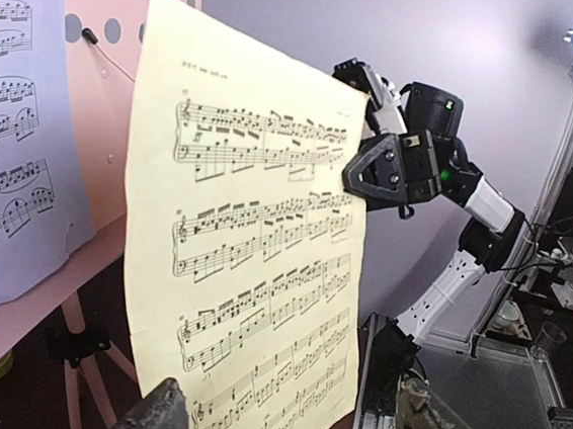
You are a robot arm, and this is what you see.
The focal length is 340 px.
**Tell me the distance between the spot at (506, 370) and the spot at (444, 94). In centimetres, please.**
77

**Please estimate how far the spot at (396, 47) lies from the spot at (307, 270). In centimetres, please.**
57

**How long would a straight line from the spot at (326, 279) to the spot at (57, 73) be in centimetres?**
23

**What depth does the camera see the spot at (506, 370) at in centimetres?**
70

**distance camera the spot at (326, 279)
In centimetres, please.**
24

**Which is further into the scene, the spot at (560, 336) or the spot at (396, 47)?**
spot at (560, 336)

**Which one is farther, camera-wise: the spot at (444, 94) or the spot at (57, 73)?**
spot at (444, 94)

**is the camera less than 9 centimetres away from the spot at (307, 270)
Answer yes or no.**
No

